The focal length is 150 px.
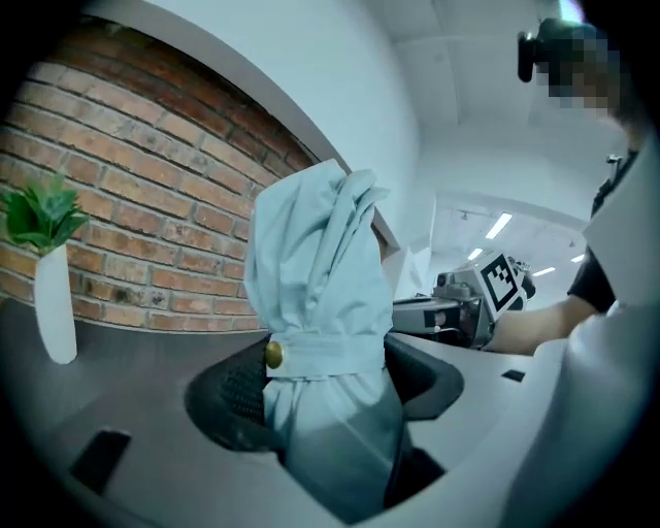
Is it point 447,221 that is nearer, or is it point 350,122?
point 350,122

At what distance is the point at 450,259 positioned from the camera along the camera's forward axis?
4.46 metres

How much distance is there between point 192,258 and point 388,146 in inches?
42.02

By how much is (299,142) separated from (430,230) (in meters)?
1.29

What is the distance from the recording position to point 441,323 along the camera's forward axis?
0.15m

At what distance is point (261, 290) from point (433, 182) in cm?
185.7

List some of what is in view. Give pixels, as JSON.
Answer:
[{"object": "closure band", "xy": [331, 355]}]

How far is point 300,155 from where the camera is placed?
1.645ft

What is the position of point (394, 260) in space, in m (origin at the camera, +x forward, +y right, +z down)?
(1.382, 0.596, -0.008)

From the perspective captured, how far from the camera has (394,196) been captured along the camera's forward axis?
983mm

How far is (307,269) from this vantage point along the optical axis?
0.08 metres

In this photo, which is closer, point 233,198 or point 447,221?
point 233,198

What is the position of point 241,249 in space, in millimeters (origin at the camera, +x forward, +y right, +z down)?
(429, -263, -37)

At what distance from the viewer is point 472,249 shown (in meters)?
3.75

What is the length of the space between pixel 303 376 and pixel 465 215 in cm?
400.0

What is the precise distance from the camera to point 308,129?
1.246ft

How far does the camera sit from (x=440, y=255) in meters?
4.66

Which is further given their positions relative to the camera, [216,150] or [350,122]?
[350,122]
